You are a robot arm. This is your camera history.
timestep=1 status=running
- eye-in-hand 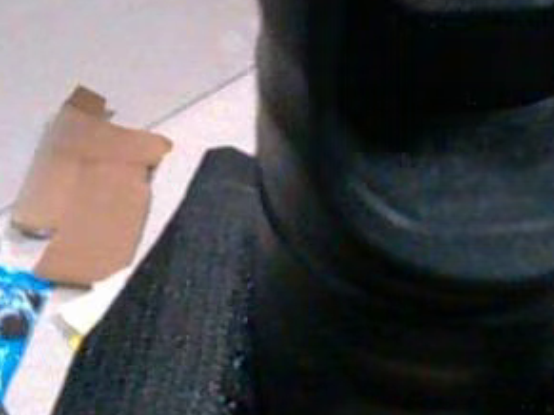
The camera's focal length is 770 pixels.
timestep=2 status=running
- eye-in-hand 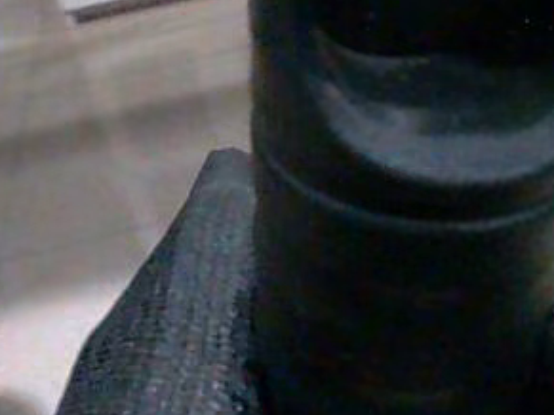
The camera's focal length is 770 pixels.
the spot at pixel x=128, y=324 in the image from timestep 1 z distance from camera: 0.066 m
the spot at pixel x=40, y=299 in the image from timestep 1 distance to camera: 0.799 m
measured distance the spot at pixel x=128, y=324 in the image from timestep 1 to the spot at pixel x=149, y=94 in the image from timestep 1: 0.918 m
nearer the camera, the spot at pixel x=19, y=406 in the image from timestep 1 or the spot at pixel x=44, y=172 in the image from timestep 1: the spot at pixel x=19, y=406 in the image from timestep 1
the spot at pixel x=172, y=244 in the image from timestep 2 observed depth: 0.074 m
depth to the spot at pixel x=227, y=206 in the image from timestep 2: 0.077 m
